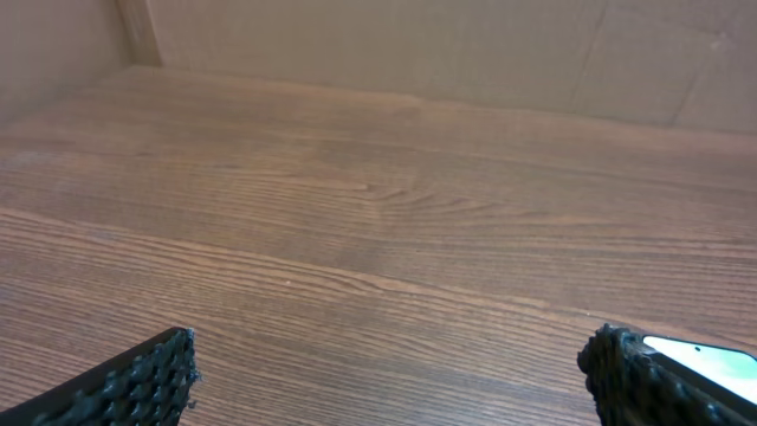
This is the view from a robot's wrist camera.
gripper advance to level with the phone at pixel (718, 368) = 11 centimetres
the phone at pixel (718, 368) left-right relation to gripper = right
